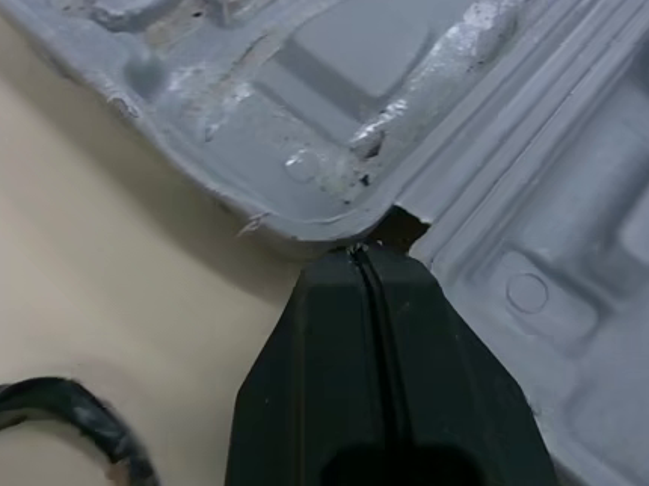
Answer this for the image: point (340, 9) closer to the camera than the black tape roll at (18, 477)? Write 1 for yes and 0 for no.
0
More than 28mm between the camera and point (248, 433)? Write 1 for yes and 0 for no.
1
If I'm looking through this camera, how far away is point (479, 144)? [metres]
0.117m.
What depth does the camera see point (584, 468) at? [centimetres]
9.3cm.
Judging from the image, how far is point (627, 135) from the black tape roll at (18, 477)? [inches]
5.8in.
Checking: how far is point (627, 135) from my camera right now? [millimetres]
130mm.
